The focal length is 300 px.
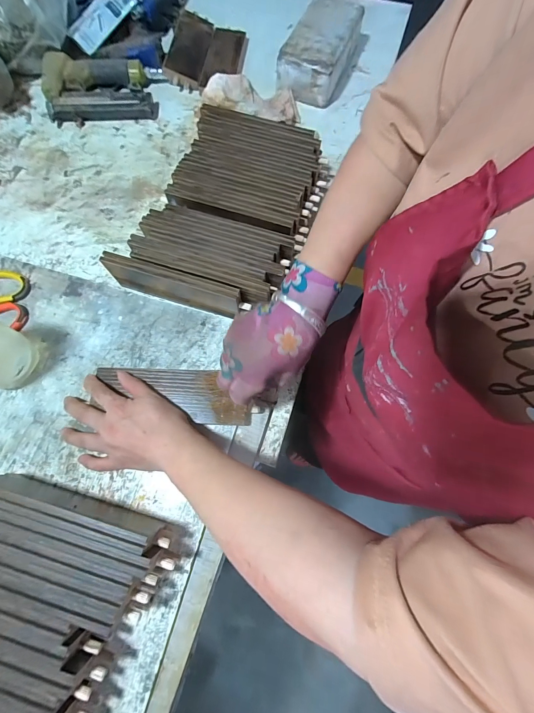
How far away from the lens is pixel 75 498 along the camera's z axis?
0.34 meters

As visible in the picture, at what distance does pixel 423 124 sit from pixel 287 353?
0.21 metres

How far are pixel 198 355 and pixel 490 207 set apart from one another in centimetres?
32.4

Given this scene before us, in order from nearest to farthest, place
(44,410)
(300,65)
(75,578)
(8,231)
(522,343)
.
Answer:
(522,343) → (75,578) → (44,410) → (8,231) → (300,65)

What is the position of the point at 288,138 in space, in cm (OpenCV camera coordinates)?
(3.2, -32.6, 45.1)

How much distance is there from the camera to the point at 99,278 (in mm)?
448

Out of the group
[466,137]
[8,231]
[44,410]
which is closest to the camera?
[466,137]

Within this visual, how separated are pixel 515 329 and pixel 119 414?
342 millimetres

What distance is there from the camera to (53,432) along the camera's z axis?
14.20 inches

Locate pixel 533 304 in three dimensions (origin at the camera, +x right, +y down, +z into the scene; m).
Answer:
(0.126, -0.024, 0.143)

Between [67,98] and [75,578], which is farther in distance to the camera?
[67,98]

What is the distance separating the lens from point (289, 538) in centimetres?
18.8

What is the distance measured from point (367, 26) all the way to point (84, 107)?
609mm

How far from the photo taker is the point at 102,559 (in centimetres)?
26.4

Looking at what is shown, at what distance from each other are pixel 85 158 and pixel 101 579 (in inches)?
24.97

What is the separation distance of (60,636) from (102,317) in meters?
0.33

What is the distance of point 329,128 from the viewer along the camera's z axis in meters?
0.54

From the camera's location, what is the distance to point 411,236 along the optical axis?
0.21 m

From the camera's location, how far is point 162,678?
0.955 ft

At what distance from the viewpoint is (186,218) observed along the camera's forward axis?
0.41 m

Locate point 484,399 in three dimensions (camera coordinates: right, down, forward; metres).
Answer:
(0.120, 0.024, 0.167)

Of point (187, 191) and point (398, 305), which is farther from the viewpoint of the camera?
point (187, 191)

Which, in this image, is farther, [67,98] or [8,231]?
[67,98]
